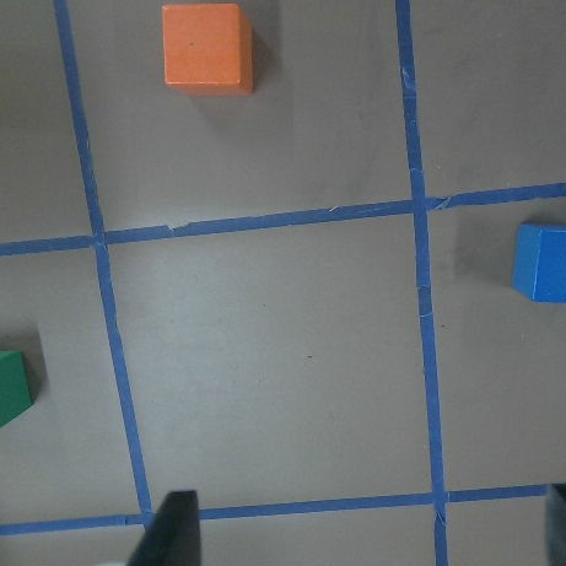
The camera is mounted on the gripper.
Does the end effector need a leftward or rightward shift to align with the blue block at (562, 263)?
Should be right.

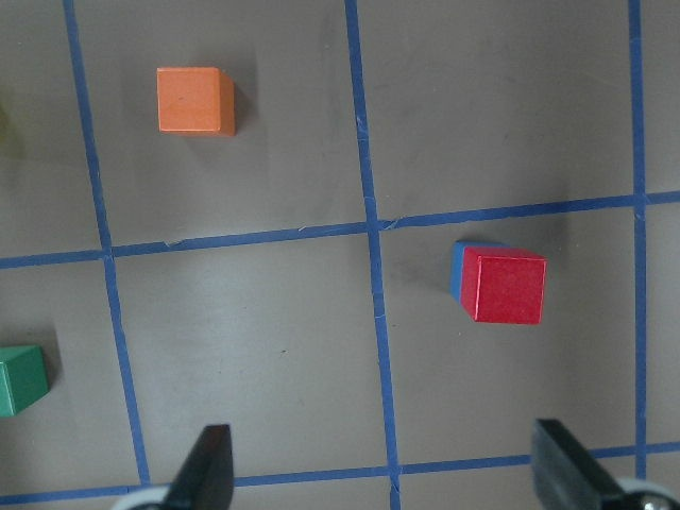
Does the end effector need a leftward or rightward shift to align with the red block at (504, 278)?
Should be right.

